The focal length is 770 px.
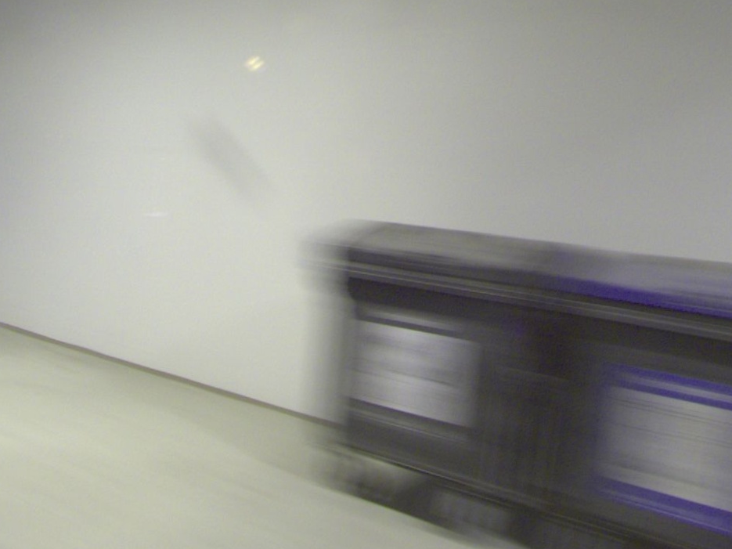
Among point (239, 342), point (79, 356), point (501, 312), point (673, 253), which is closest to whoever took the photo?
point (501, 312)

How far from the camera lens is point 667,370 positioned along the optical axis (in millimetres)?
3261

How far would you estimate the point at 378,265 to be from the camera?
393 cm

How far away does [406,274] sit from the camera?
3.87 meters

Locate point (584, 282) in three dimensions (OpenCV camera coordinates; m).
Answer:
(1.00, 0.03, 3.46)

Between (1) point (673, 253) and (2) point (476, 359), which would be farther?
(1) point (673, 253)

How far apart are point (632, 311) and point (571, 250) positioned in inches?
54.5

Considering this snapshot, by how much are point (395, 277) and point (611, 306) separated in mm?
1060

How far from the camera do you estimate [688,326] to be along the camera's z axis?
125 inches

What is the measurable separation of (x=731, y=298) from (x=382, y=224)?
77.5 inches

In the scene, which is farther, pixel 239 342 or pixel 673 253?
pixel 239 342

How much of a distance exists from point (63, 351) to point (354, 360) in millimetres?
4305

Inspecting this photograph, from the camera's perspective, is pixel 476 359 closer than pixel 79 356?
Yes

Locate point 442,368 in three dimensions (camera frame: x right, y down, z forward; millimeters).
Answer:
(378, 440, 3753)

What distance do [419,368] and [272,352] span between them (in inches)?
94.4

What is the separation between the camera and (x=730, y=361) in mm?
3113

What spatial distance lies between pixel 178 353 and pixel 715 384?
4614 mm

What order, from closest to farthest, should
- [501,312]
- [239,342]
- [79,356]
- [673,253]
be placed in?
1. [501,312]
2. [673,253]
3. [239,342]
4. [79,356]

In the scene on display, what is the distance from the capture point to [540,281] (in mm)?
3548

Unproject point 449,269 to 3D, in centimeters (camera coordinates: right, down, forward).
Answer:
(41, -2, 369)

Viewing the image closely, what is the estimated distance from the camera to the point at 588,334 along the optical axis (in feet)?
11.3

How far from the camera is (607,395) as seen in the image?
3.40 m

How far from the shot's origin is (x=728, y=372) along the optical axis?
3.10m
